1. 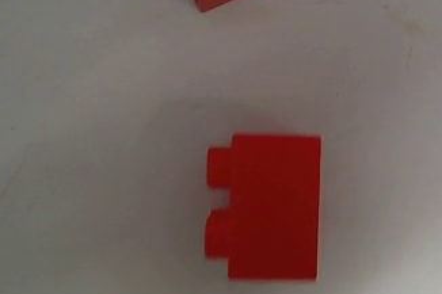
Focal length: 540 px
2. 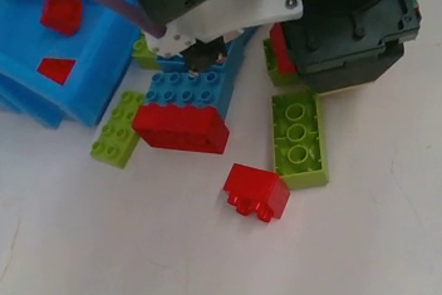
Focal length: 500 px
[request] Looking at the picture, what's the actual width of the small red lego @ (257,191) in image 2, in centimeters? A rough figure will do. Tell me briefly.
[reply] My estimate is 4 cm.
